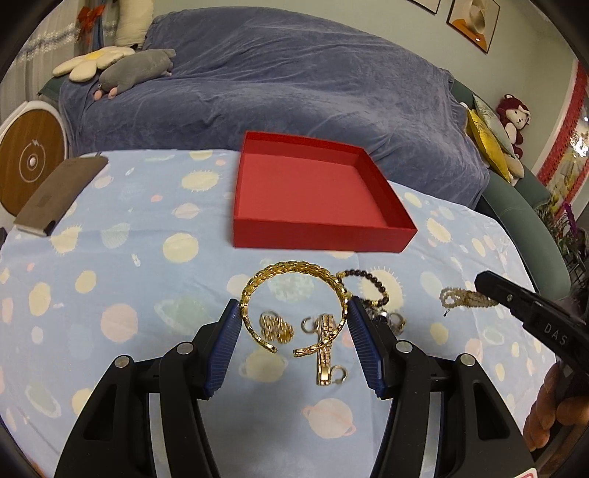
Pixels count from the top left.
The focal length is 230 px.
### Tell me the distance from the viewpoint to the blue blanket near (295,92).
79.9cm

### From where the camera sits, does the silver watch near (394,320) lie nearer than the spot at pixel (391,219)?
Yes

### How far from the camera would you say the spot at pixel (181,129) is?
69.7cm

